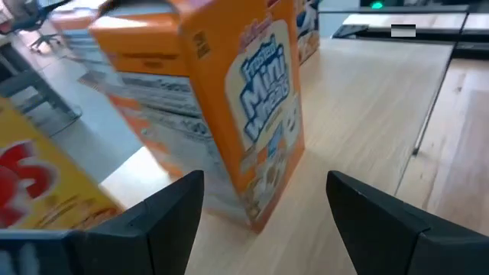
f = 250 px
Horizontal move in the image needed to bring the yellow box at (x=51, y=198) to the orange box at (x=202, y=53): right.
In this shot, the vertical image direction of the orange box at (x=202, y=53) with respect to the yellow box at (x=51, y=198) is up.
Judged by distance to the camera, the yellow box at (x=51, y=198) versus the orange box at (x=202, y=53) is farther.
